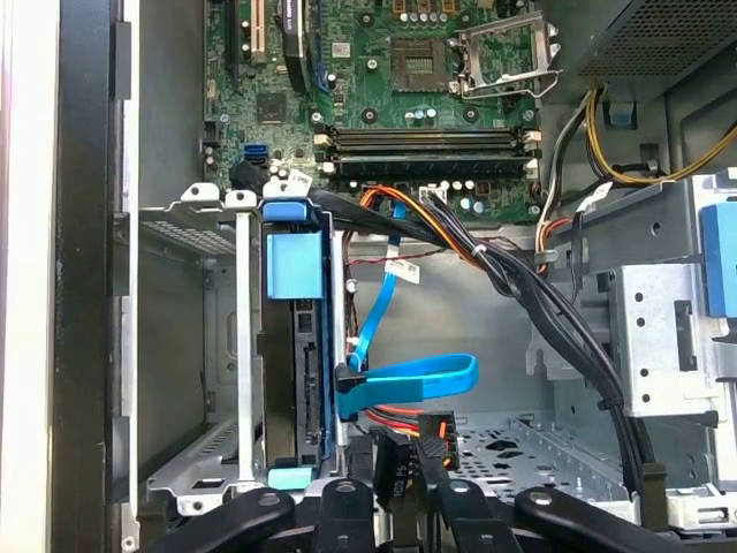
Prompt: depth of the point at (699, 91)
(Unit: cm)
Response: 32.2

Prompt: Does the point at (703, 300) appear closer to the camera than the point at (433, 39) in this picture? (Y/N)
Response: Y

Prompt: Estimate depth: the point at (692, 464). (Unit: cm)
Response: 19.3

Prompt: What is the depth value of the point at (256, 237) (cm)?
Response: 19.4

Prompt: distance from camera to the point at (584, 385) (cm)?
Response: 29.1

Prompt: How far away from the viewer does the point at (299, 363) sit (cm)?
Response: 18.6

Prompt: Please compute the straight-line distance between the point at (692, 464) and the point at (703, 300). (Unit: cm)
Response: 7.1

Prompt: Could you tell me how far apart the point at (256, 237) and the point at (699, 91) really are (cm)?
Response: 33.3

